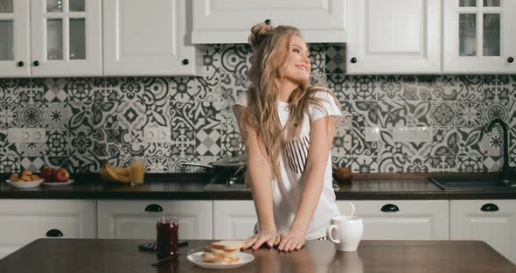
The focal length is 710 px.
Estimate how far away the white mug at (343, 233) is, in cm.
192.4
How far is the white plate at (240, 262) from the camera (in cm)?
178.5
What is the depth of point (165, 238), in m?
1.914
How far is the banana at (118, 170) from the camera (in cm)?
374.6
